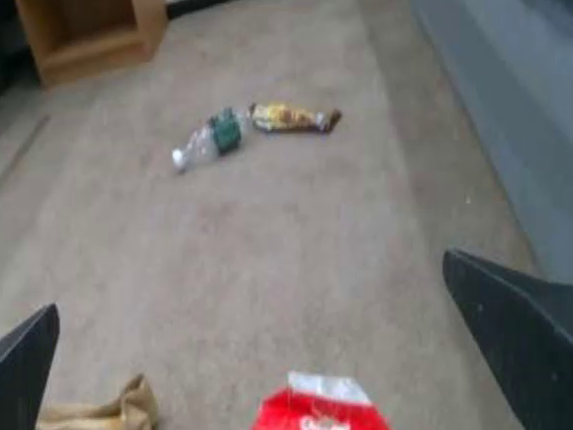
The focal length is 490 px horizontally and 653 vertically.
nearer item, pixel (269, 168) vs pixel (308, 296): pixel (308, 296)
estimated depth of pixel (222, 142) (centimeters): 99.3
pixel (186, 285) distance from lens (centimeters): 76.2
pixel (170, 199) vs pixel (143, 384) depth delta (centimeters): 39.7
